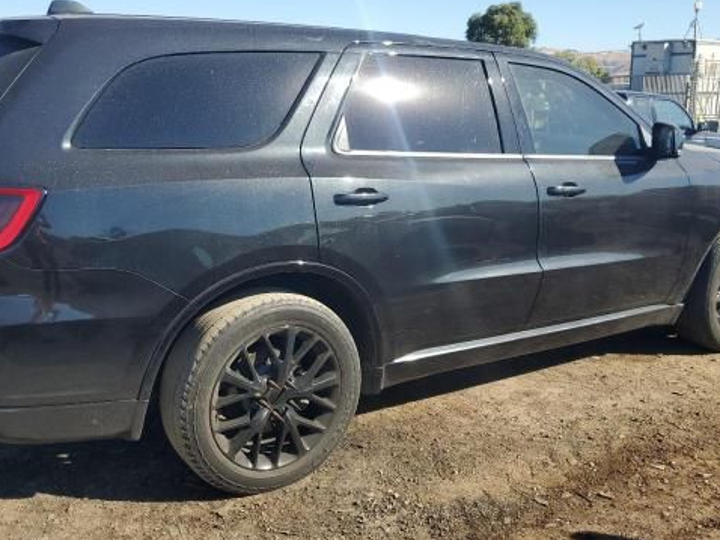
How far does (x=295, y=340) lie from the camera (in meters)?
2.96

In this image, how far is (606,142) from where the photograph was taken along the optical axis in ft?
13.1

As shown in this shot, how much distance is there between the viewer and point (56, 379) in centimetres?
251

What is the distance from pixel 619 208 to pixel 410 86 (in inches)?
55.6

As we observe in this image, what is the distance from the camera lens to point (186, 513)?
2803 millimetres

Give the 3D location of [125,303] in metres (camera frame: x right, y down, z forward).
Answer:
(-0.84, 0.12, 2.54)

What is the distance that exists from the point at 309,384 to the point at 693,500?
1.61 metres

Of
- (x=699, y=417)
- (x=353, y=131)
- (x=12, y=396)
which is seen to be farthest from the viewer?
(x=699, y=417)

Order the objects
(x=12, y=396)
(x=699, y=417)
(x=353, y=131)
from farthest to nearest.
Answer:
(x=699, y=417) > (x=353, y=131) > (x=12, y=396)

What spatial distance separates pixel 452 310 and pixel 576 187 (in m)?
0.99

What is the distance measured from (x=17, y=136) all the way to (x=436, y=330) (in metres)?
1.96

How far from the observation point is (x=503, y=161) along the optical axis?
3.55 m

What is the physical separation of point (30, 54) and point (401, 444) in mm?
2282

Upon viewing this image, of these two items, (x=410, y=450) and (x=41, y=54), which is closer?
(x=41, y=54)

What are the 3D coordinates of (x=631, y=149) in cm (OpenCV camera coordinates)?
(152, -68, 408)

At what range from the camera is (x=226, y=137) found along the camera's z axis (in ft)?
9.19

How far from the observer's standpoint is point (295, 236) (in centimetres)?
284

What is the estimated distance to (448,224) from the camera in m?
3.29

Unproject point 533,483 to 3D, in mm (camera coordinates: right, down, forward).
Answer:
(728, 896, 3082)

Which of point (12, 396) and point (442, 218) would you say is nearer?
point (12, 396)

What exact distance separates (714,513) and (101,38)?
117 inches

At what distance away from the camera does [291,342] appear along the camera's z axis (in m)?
2.89
